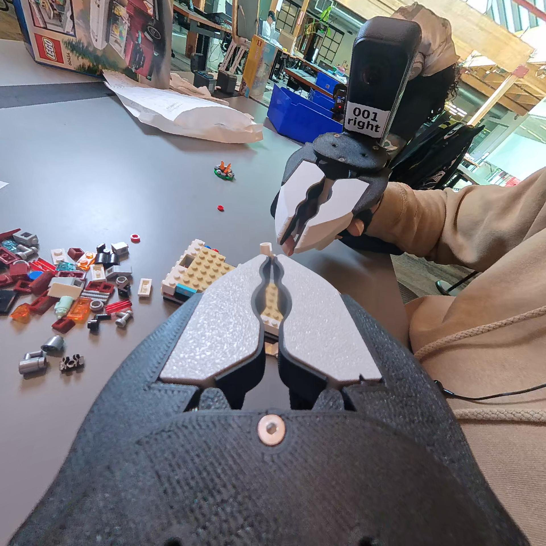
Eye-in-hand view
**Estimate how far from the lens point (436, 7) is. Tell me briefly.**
Its depth is about 4305 mm.

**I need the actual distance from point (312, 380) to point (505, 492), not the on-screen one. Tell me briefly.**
Roughly 178 mm.

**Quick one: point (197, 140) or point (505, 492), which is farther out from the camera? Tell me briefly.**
That would be point (197, 140).

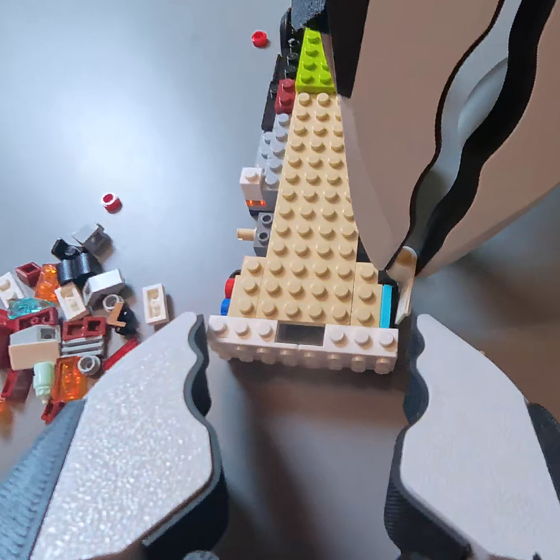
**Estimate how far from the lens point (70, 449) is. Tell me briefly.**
Its depth is about 76 mm.

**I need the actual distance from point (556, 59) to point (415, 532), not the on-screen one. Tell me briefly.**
Roughly 103 mm.

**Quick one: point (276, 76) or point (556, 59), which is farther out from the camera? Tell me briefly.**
That would be point (276, 76).

